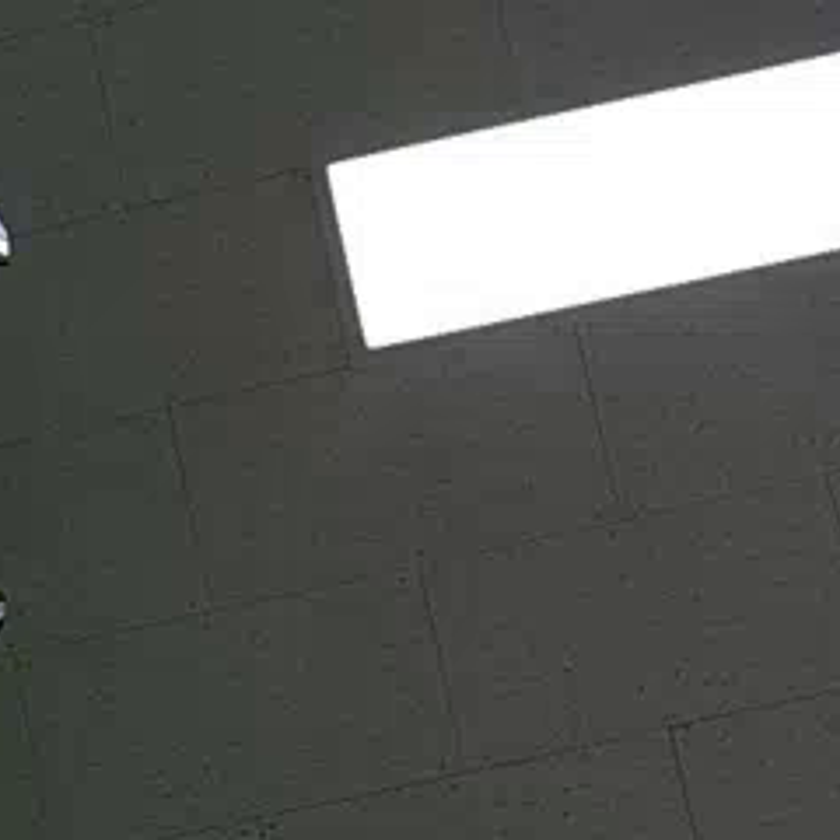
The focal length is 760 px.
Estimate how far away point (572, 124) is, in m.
1.093
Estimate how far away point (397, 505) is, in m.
1.070
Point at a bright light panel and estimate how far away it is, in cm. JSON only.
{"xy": [705, 176], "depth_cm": 108.5}
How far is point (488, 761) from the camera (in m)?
1.052
